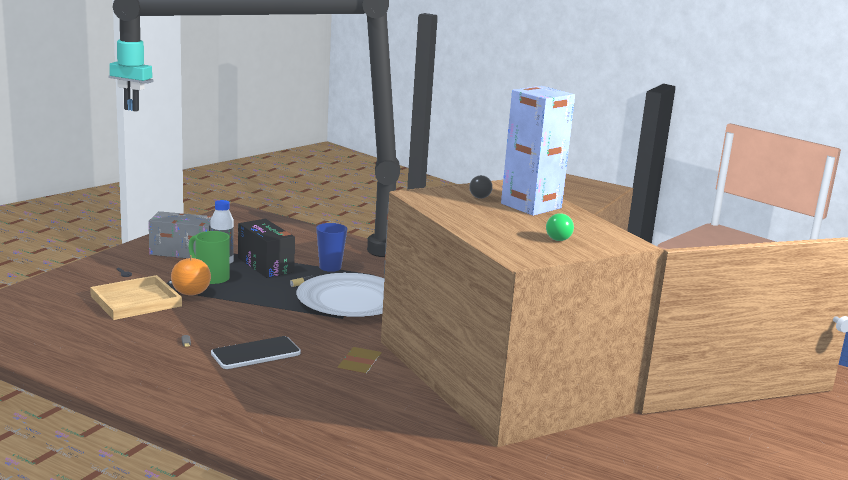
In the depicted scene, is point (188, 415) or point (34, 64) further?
point (34, 64)

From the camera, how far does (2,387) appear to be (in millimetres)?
3316

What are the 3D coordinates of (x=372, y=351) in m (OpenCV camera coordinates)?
(-0.091, 0.198, 1.819)

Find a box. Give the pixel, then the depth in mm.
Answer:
[266,247], 2074 mm

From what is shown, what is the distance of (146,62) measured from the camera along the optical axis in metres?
3.953

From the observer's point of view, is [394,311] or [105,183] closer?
[394,311]

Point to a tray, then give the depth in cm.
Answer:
[135, 297], 196.1 cm

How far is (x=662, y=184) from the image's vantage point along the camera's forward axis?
4.855 meters

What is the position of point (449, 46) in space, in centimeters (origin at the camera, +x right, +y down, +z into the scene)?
(13.8, -105.0, 556.6)

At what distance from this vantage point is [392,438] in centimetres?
155.3

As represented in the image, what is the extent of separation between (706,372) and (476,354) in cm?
40.3

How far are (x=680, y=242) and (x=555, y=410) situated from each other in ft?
7.350

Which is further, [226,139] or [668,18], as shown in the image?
[226,139]

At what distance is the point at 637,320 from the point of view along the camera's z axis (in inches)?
63.19

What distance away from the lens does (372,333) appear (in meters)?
1.889

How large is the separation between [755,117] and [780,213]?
17.07 inches

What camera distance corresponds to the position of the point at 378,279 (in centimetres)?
209.3

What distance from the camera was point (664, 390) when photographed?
5.468 feet

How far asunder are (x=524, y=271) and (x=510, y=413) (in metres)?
0.231
